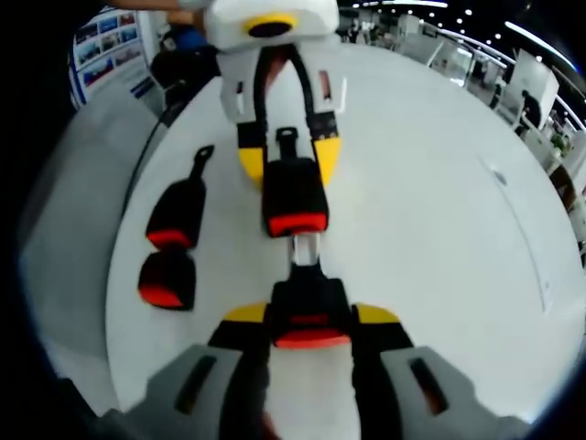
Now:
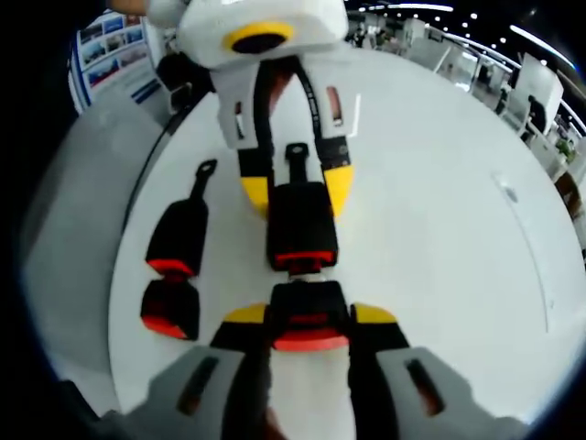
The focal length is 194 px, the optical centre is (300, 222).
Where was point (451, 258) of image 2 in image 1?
[441, 231]
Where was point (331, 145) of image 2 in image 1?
[322, 118]
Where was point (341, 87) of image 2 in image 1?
[331, 71]
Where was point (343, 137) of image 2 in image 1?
[332, 112]
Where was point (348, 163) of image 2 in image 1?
[336, 135]
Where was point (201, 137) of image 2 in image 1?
[199, 126]
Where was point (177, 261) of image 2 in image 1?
[176, 231]
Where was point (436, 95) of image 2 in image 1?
[428, 86]
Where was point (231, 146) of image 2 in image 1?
[231, 120]
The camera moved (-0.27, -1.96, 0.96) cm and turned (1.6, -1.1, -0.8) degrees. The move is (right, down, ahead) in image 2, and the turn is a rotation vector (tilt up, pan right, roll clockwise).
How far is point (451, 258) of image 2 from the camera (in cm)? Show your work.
In image 1: (441, 231)
Lens distortion: too large to triangulate
Depth by eye ~ 14.3 cm
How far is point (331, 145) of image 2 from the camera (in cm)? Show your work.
In image 1: (322, 118)
Lens distortion: too large to triangulate
Depth by eye ~ 12.0 cm
